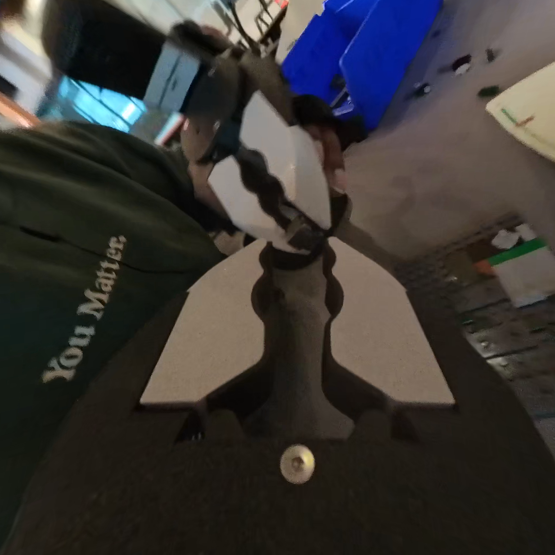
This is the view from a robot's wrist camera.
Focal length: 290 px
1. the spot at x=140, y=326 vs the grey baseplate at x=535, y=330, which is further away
Of the two, the spot at x=140, y=326 and the grey baseplate at x=535, y=330, the farther is the spot at x=140, y=326.
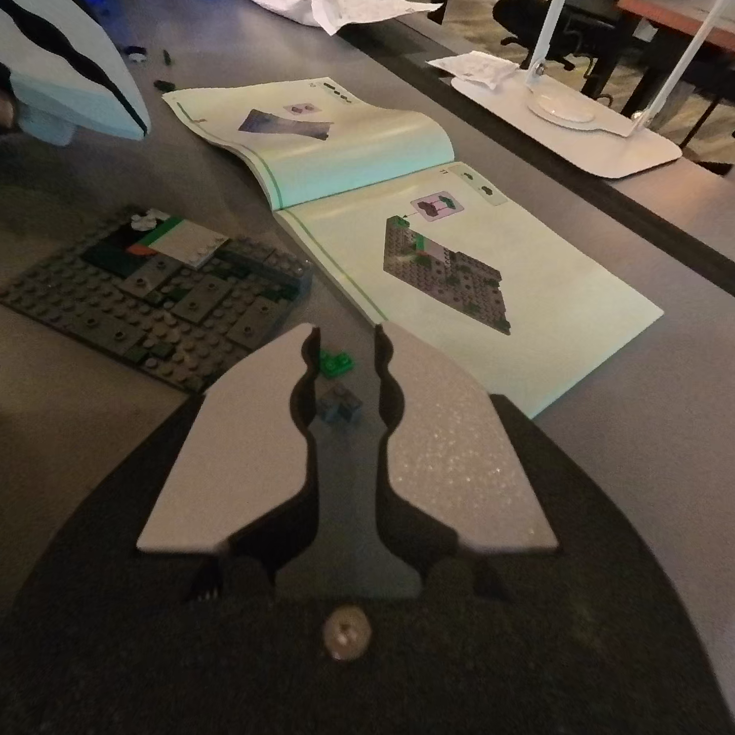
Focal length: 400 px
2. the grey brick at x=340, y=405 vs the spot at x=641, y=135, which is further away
Of the two, the grey brick at x=340, y=405 and the spot at x=641, y=135, the farther is the spot at x=641, y=135.
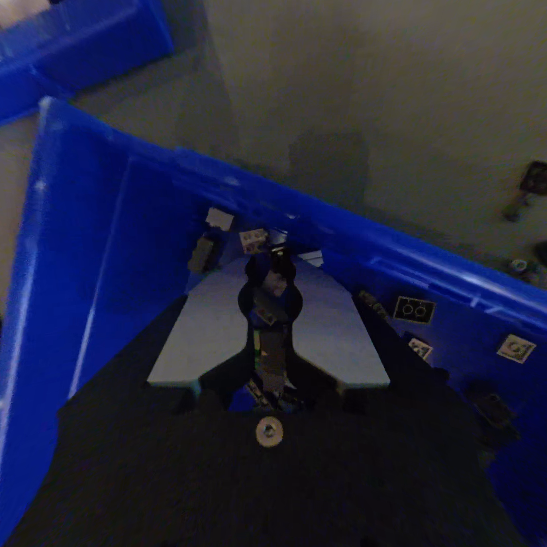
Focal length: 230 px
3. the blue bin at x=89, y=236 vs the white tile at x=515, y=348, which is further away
Of the two, the blue bin at x=89, y=236 and the white tile at x=515, y=348, the farther is the white tile.
